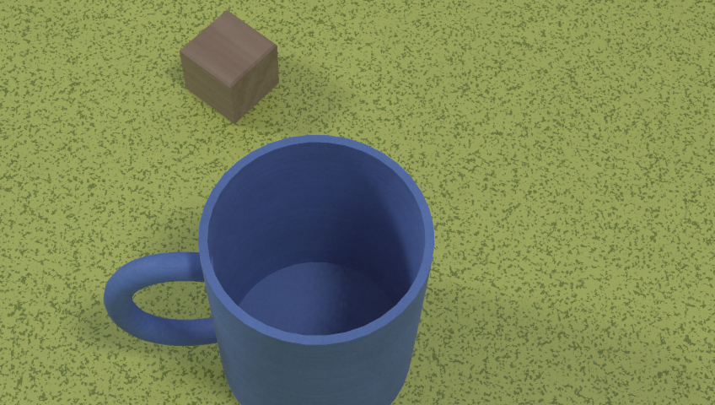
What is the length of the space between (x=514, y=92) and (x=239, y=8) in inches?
5.36

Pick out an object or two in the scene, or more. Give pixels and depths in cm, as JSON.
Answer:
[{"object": "block", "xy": [230, 66], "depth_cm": 46.4}]

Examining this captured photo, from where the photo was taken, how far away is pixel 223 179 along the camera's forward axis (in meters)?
0.36

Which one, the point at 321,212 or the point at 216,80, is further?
the point at 216,80

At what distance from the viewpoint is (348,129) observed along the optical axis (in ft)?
1.60

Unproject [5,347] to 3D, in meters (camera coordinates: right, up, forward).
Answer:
(-0.139, -0.057, 0.431)

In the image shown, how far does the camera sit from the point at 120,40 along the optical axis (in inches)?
19.93

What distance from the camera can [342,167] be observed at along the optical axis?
0.38m

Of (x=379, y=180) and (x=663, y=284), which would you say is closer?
(x=379, y=180)

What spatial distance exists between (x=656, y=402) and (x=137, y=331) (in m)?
0.20

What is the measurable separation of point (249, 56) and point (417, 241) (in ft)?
0.46

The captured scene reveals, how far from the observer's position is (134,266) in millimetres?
360

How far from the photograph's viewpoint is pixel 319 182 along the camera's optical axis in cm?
39.2

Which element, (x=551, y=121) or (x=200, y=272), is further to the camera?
(x=551, y=121)

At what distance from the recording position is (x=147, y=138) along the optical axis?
0.48 metres

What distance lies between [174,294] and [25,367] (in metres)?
0.06

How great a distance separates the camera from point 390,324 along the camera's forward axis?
34.0 centimetres

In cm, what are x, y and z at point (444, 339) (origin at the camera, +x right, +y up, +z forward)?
(3.5, -5.5, 43.9)
